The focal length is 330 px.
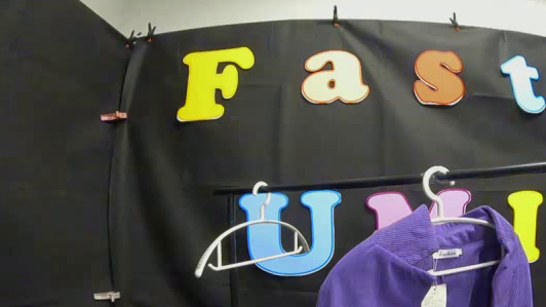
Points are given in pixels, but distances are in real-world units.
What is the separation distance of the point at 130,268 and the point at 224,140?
639 mm

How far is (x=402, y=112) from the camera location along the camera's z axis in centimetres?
107.9

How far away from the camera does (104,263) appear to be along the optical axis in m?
1.00

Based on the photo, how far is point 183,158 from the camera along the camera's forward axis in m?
1.14

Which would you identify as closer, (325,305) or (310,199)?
(325,305)

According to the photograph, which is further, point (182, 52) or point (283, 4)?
point (283, 4)

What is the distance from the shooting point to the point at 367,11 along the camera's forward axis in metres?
1.22

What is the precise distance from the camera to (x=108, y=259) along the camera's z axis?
1022 millimetres

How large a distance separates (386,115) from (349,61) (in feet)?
0.90

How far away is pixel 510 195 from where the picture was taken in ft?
3.11

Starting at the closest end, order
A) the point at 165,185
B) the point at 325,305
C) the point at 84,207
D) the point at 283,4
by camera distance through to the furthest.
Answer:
the point at 325,305 → the point at 84,207 → the point at 165,185 → the point at 283,4

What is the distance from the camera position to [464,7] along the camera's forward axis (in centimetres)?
137.4

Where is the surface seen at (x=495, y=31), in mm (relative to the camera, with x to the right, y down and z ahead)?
(942, -630, 1099)

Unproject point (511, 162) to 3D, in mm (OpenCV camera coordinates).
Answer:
(870, 28, 974)

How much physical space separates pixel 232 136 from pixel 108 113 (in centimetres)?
49.5

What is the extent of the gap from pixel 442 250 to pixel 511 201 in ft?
2.42

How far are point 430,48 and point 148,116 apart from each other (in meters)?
1.13

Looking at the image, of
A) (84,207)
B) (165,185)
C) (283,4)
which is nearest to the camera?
(84,207)

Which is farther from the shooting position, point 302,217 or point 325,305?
point 302,217

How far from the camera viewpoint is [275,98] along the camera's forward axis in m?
1.15

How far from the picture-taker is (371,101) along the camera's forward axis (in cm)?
110.7

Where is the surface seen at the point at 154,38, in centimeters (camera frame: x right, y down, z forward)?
(-51.9, -55.8, 126.9)

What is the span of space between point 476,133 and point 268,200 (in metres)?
0.80
